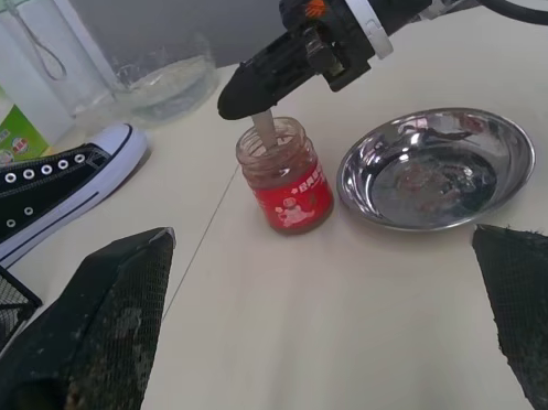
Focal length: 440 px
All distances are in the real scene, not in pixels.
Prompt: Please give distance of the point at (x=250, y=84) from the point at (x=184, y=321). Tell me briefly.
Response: It's about 17.6 centimeters.

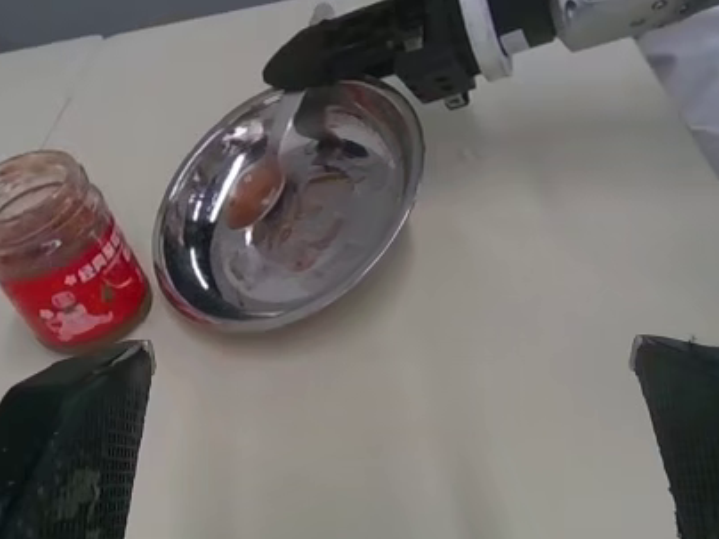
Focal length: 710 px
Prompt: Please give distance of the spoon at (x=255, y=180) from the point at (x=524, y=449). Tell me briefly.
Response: It's about 18.7 centimeters.

